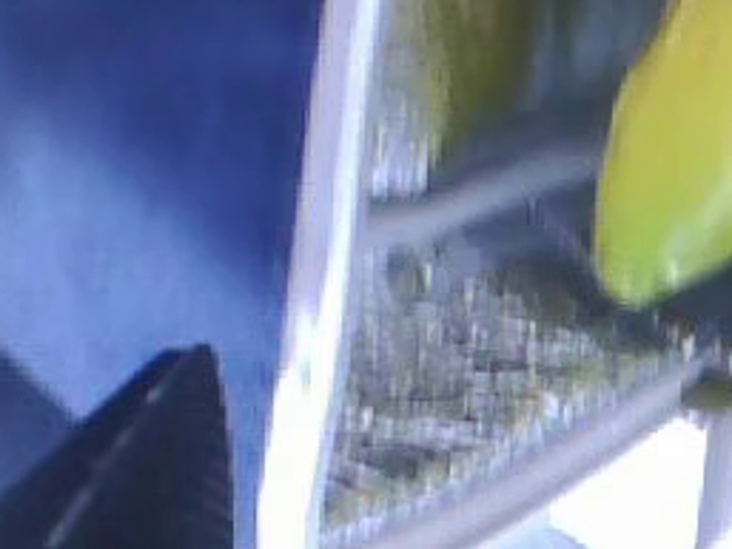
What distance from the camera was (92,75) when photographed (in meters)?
0.158

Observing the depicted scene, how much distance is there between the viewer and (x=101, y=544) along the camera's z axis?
0.096m

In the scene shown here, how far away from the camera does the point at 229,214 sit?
0.541ft

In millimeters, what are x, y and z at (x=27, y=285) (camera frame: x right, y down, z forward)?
(-40, 1, 177)

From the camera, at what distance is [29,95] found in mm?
160

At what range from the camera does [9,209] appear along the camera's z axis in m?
0.170

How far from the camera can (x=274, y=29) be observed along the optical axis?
0.530ft

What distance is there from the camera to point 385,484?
0.654 ft

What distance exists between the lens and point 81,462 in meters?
0.101

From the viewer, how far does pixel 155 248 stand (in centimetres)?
16.7
